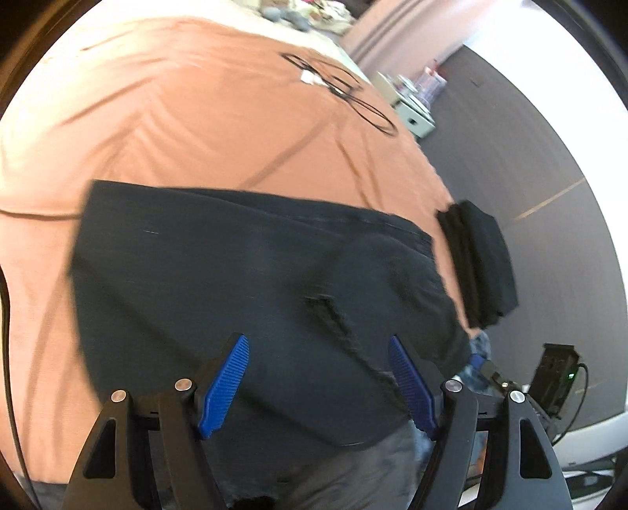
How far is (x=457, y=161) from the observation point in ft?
4.070

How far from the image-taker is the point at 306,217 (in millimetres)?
281

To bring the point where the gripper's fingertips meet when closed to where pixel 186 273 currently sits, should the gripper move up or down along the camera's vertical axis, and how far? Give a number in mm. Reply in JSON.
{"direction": "up", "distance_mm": 34}

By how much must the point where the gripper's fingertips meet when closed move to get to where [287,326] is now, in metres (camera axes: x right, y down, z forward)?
(-0.025, 0.016, 0.093)

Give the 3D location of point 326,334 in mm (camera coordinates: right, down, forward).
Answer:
(12, 62, 237)

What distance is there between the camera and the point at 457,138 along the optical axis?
47.55 inches

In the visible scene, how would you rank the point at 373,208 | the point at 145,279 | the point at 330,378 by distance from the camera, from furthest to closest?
the point at 373,208 → the point at 330,378 → the point at 145,279

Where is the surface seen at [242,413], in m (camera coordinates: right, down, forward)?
(-0.058, 0.115, 0.167)

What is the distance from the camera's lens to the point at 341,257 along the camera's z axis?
0.289 meters

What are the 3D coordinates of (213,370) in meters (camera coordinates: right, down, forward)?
(-0.039, 0.037, 0.082)

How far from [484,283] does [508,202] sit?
1030 mm

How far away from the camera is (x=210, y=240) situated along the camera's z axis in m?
0.214

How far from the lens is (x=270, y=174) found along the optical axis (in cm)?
31.9

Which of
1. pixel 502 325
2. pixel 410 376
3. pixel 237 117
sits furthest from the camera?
pixel 502 325

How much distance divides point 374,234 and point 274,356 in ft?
0.722

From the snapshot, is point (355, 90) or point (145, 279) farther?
point (355, 90)

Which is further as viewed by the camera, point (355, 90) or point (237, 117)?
point (355, 90)

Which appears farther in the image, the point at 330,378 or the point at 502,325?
the point at 502,325

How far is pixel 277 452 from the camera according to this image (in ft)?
0.539

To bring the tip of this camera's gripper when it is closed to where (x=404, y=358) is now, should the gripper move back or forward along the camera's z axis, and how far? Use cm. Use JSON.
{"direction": "back", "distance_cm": 4.1}

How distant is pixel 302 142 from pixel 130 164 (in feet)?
0.928

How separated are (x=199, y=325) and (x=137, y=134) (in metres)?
0.277

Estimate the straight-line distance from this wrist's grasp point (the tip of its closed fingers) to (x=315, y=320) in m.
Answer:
0.109

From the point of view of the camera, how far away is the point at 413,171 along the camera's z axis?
1.858 ft

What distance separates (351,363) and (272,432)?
106 mm

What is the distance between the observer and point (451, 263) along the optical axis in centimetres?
49.7

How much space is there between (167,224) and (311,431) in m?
0.234
